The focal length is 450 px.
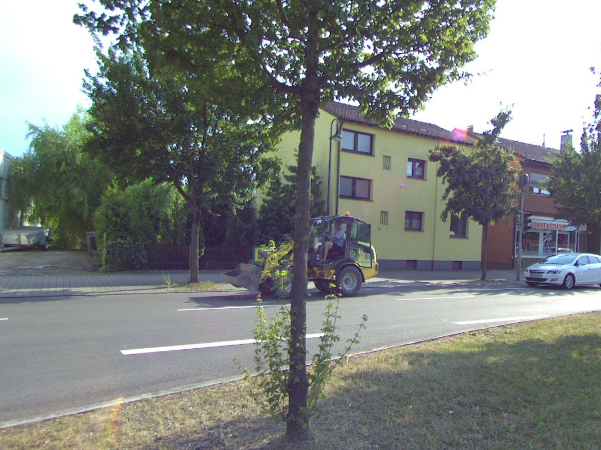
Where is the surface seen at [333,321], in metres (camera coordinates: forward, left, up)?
(8.50, -0.63, -1.75)

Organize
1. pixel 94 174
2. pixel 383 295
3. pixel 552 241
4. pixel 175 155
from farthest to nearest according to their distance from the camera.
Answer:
pixel 552 241 > pixel 94 174 > pixel 175 155 > pixel 383 295

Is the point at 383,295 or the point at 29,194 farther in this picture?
the point at 29,194

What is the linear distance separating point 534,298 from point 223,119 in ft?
38.9

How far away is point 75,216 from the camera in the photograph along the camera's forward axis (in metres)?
25.8

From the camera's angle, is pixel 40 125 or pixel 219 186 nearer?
pixel 219 186

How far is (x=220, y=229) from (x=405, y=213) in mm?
11068

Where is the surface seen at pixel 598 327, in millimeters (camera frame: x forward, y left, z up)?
(7689, -5251, -1729)

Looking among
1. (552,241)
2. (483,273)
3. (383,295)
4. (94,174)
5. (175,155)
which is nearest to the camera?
(383,295)

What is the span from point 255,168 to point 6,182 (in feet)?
56.2

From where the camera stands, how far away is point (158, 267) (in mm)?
18173

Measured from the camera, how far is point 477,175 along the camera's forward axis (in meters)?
19.3

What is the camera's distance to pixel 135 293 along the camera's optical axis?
1203cm

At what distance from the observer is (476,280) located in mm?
19226

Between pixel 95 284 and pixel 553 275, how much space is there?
54.9ft

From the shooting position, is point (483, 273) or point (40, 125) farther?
point (40, 125)

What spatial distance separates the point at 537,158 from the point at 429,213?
940cm

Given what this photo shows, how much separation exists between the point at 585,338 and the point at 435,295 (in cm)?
661

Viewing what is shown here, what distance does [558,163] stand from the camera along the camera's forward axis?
82.9 ft

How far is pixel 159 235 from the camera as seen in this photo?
18.7 metres

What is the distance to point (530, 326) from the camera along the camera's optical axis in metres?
7.83

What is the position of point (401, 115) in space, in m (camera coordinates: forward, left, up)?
(3.22, -0.72, 0.75)

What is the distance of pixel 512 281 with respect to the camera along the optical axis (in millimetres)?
19513
